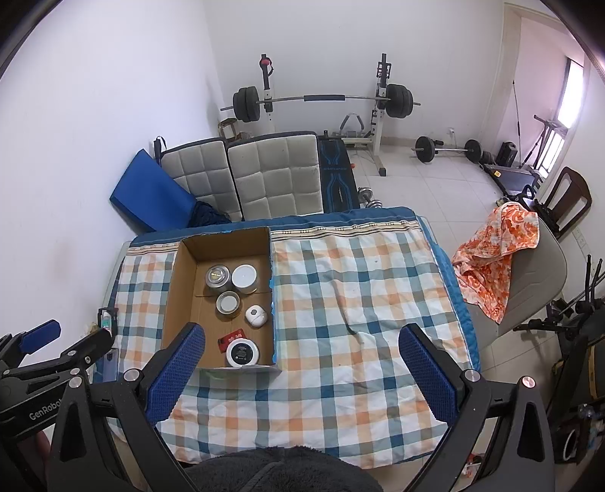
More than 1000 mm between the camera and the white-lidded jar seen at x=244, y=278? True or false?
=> False.
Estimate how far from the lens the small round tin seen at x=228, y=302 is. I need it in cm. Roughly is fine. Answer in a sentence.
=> The small round tin seen at x=228, y=302 lies at roughly 56 cm from the camera.
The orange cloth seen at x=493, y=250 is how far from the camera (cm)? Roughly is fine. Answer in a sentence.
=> Measured from the camera, the orange cloth seen at x=493, y=250 is 78 cm away.
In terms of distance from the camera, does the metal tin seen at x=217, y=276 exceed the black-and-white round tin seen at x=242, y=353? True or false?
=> True.
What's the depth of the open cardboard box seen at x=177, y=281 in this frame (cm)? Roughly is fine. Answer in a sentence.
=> The distance between the lens and the open cardboard box seen at x=177, y=281 is 53 cm.
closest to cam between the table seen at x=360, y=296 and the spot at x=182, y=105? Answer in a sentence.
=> For the table seen at x=360, y=296 versus the spot at x=182, y=105, closer to the camera is the table seen at x=360, y=296.
